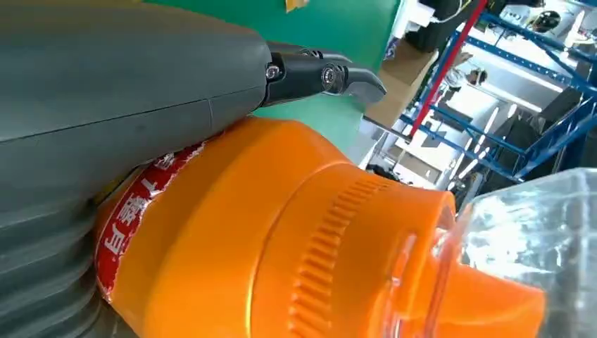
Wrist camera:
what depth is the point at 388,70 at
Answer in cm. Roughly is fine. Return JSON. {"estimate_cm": 94}
